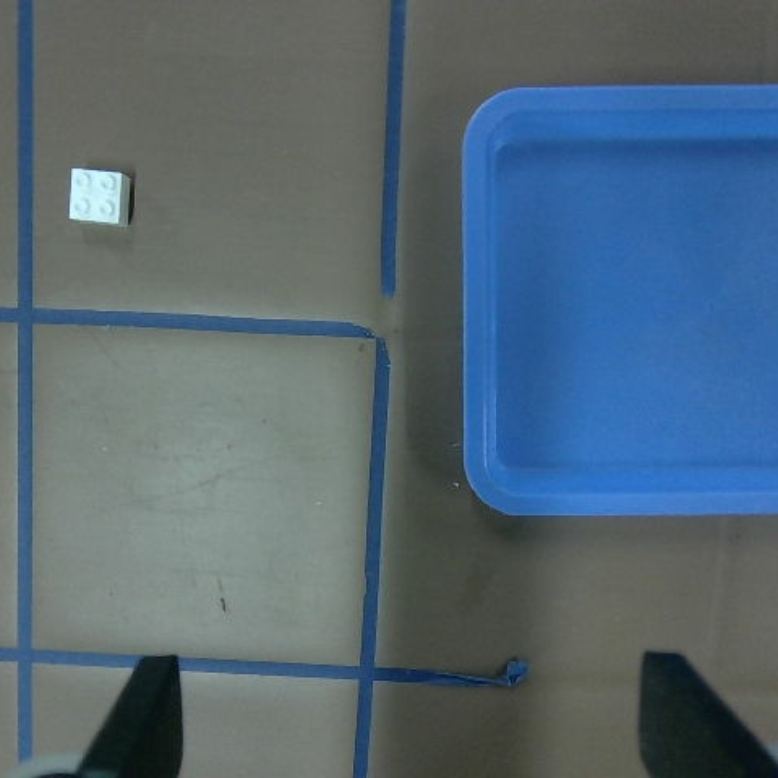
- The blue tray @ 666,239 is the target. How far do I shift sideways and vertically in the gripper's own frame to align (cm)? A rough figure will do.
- 18 centimetres right and 12 centimetres up
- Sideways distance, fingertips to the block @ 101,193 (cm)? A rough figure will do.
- 17 centimetres left
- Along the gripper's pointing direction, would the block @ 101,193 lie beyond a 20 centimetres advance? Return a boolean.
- True
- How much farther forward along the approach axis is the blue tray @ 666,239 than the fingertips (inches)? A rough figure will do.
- Approximately 13 inches
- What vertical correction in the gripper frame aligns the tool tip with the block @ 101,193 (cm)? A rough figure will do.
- 15 centimetres up
